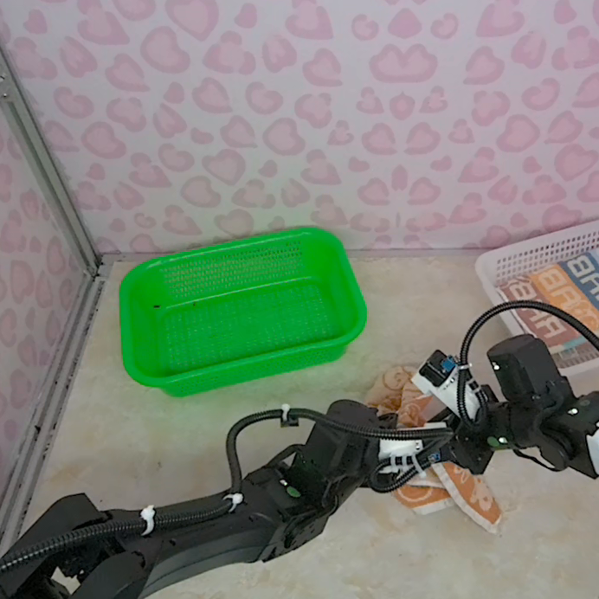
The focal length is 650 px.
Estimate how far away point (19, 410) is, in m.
1.05
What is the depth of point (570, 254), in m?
1.14
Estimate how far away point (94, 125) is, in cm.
105.1
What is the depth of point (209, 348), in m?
1.09
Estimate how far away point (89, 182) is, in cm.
113.7
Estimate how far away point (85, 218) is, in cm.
120.2
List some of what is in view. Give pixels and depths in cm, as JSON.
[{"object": "green plastic basket", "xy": [193, 320], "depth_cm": 113.6}]
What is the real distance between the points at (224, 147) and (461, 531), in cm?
71.5
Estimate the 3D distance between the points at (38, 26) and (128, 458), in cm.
64.0
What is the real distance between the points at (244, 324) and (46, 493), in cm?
39.8
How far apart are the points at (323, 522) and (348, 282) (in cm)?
48.6
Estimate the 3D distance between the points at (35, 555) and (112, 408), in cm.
63.9
